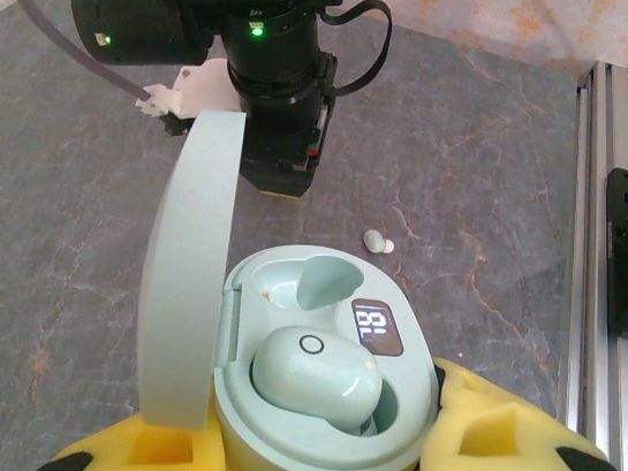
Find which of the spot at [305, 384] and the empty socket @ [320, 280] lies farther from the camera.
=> The empty socket @ [320, 280]
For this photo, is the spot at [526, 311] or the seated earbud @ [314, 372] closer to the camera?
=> The seated earbud @ [314, 372]
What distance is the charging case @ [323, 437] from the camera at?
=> 0.066 m
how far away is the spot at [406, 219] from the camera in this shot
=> 0.422 m
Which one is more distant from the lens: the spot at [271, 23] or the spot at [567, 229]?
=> The spot at [567, 229]
